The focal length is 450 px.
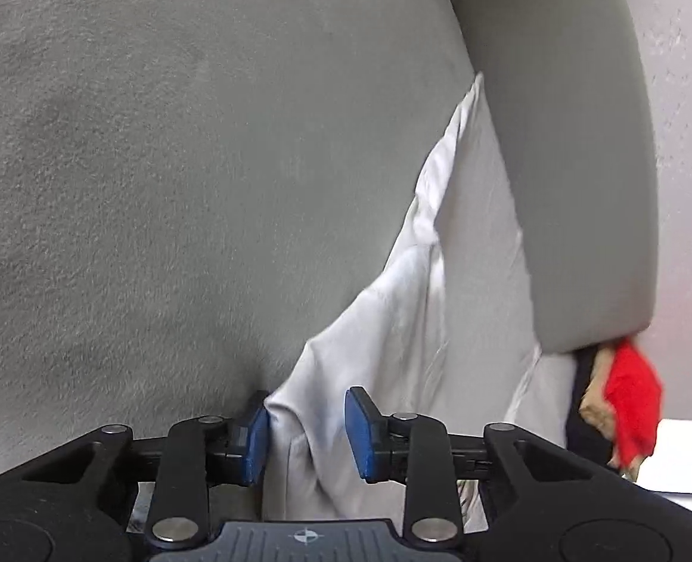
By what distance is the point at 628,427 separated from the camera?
62.5cm

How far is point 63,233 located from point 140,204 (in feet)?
0.10

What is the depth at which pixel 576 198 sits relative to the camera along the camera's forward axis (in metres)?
0.57

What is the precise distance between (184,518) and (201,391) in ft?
0.27

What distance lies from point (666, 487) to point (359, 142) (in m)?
1.49

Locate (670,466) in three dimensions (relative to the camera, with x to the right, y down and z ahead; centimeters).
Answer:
(100.0, 54.1, 99.1)

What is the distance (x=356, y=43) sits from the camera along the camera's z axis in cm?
24.8

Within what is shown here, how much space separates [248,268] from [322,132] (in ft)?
0.29

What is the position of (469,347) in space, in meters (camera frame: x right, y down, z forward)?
(0.117, 0.062, 0.407)

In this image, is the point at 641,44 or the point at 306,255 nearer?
the point at 306,255

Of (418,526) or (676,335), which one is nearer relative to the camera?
(418,526)

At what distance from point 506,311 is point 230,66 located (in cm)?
45.5

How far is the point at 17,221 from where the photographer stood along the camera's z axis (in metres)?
0.09

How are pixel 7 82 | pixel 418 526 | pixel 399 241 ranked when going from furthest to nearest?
pixel 399 241, pixel 7 82, pixel 418 526

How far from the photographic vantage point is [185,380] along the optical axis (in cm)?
13.5

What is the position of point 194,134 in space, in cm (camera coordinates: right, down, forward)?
(-5.3, -5.3, 14.6)

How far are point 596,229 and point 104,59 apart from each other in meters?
0.66

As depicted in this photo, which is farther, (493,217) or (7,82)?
(493,217)

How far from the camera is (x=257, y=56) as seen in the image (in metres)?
0.17

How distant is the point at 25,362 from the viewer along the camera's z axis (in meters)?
0.09

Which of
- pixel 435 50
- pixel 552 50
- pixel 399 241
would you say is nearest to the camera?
pixel 399 241

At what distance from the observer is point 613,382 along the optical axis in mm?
641

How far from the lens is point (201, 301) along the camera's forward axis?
0.14 metres
